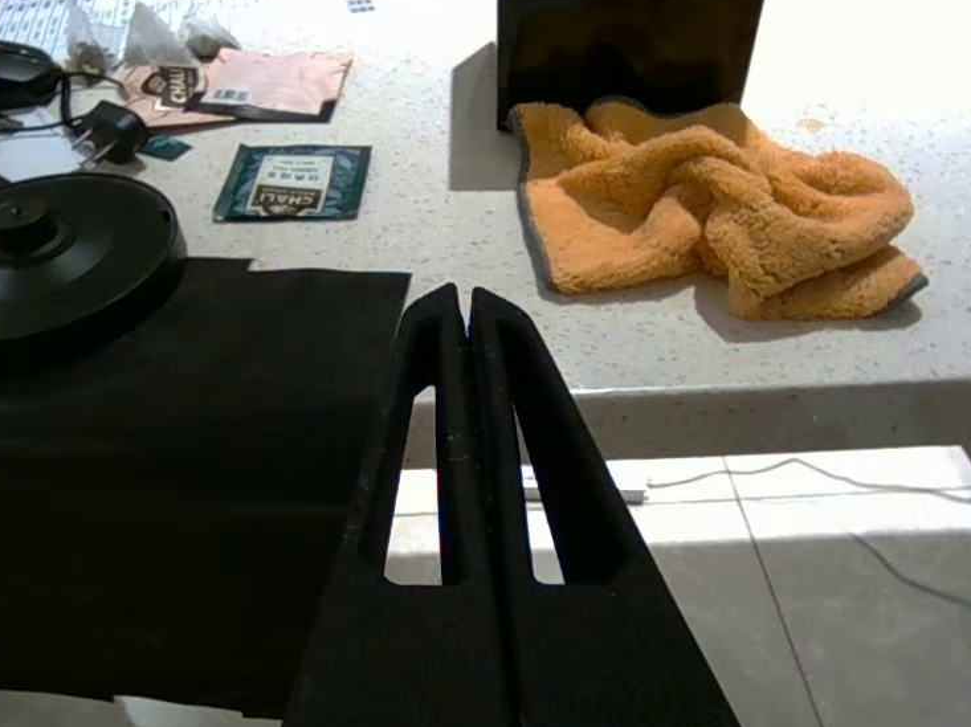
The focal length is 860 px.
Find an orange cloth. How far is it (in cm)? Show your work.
Position in the image: (663, 197)
Opposite edges: (523, 206), (912, 215)
Size in the image = sqrt((912 - 523)^2 + (215 - 206)^2) = 389 px
Actual size: about 16.5 cm
Distance = focal length * actual size / size in the image = 860 * 16.5 / 389 = 36.5 cm
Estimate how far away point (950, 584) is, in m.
1.189
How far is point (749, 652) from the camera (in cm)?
114.7
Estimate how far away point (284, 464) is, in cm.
34.0
